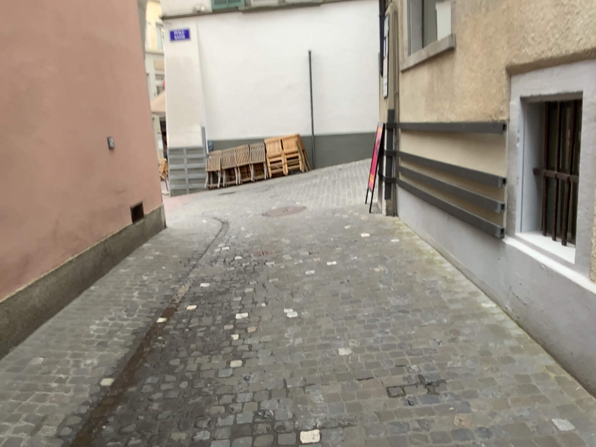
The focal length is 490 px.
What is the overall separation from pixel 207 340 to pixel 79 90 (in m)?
2.78

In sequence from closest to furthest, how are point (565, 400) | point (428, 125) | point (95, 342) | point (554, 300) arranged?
1. point (565, 400)
2. point (554, 300)
3. point (95, 342)
4. point (428, 125)

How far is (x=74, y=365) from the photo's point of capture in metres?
3.35

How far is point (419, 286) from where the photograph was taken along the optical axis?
4.25 m

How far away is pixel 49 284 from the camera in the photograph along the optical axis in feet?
13.1

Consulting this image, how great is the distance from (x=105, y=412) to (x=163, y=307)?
1.63m

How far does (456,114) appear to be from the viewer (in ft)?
13.7

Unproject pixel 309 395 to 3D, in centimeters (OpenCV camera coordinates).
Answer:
(9, 97, 277)

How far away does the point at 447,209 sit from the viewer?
14.8 ft

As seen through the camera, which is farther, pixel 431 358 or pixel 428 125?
pixel 428 125

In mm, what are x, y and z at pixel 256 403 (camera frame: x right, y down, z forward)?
(-205, 998, 2748)

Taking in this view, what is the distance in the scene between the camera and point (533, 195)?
3213 mm

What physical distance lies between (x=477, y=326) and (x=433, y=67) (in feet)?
8.60

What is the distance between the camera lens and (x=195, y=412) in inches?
107

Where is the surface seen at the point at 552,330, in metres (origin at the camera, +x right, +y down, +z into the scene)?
(1.46, 0.60, 2.78)

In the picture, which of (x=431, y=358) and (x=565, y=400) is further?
(x=431, y=358)

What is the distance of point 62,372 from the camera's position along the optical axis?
10.6ft

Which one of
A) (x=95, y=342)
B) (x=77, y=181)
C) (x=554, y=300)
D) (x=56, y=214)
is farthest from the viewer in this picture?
(x=77, y=181)

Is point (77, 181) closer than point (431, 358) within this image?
No

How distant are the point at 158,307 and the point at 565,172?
11.1ft

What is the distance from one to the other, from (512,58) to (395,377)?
210 centimetres

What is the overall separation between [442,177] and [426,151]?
0.54 meters

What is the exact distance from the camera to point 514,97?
3.08 metres
